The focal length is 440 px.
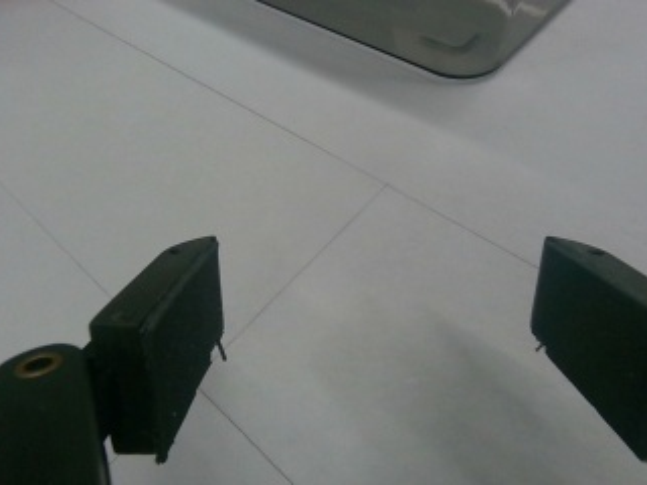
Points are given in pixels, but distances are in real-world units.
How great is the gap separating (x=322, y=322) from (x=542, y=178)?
9.5 cm

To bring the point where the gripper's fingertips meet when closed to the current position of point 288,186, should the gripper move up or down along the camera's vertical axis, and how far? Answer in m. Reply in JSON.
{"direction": "up", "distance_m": 0.028}

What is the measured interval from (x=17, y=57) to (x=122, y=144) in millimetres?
109

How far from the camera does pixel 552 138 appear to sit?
16.6 cm

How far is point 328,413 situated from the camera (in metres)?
0.12

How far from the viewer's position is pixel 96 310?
149 mm

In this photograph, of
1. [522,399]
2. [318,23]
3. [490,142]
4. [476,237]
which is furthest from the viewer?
[318,23]

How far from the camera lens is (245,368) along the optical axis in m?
0.13

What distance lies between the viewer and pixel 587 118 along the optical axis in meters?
0.17

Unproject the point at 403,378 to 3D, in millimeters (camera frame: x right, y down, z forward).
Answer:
(23, 39, 124)

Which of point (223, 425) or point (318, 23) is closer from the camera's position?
point (223, 425)

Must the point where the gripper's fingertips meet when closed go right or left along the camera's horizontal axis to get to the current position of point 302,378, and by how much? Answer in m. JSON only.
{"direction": "left", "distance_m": 0.018}

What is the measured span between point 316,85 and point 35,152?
0.421ft

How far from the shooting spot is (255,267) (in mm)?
150

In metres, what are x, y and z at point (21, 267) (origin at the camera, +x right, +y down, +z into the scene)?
(-0.110, 0.009, 0.163)

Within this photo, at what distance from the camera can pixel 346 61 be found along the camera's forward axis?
206 mm

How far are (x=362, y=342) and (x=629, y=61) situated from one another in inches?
6.75

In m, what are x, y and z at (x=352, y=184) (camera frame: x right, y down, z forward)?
(0.011, -0.022, 0.165)

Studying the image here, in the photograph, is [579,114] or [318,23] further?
[318,23]

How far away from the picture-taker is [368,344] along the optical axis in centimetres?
13.1

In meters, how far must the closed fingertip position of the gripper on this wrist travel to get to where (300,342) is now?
0.04

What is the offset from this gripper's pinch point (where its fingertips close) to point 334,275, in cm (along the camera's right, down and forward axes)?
(-0.9, 0.5, 3.3)

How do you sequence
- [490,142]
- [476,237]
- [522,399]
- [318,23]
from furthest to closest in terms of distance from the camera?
[318,23]
[490,142]
[476,237]
[522,399]

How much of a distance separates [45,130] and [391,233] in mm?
168

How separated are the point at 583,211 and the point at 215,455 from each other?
0.14 meters

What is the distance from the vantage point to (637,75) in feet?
0.59
